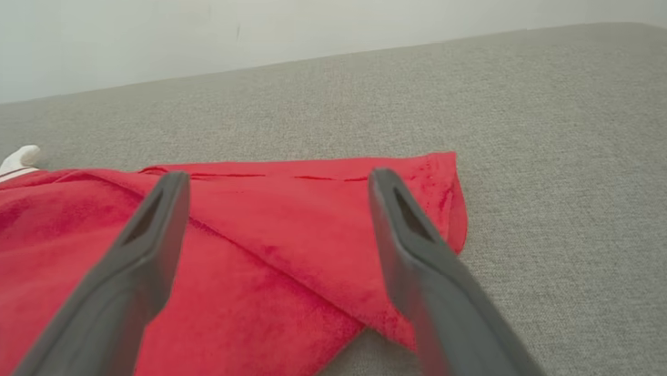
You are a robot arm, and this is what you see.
The spot at (223, 230) lies at roughly 20.6 cm from the camera.
The garment at (257, 237) lies at roughly 20.3 cm from the camera.
The spot at (391, 41) lies at roughly 63.7 cm from the camera.
The spot at (329, 316) lies at roughly 18.3 cm from the camera.
